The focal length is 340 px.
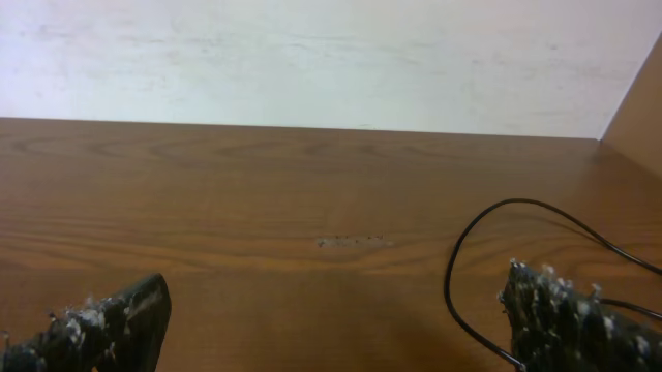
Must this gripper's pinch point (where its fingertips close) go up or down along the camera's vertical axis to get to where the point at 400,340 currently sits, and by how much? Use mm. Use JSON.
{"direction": "down", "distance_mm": 89}

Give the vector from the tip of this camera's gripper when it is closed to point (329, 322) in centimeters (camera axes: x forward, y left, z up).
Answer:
(18.1, -0.1, -7.9)

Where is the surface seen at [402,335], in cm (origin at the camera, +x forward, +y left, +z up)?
(26.9, -6.0, -12.1)

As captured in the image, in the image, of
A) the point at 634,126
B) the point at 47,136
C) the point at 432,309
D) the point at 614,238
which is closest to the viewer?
the point at 432,309

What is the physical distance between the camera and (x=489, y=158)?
1.778 feet

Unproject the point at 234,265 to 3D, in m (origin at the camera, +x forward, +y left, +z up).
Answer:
(0.322, 0.090, -0.077)

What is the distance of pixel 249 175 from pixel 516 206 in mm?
354

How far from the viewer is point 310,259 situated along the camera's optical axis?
334 mm

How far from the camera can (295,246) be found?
348 mm

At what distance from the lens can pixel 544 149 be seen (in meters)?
0.584

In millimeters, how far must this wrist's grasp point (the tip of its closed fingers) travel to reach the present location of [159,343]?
46

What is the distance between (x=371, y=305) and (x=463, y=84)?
428mm

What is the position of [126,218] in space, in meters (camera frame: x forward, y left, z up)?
(0.369, 0.223, -0.038)

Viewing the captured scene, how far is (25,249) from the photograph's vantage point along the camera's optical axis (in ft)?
1.059

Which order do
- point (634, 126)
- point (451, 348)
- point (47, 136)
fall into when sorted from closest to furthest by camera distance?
point (451, 348), point (47, 136), point (634, 126)

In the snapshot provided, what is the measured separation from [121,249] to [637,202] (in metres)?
0.644

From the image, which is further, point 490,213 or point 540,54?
point 540,54

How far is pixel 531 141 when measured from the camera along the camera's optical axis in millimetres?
611

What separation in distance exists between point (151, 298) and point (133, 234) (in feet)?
1.006

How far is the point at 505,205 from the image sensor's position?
1.420 ft

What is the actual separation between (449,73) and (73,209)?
22.02 inches

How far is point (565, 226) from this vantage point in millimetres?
401

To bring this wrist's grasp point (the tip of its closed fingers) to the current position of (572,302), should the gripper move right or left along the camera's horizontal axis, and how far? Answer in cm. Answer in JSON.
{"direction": "right", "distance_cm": 5.2}

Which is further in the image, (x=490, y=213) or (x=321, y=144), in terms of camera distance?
(x=321, y=144)

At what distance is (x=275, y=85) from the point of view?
1.822 ft

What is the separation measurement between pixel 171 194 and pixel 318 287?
0.227 meters
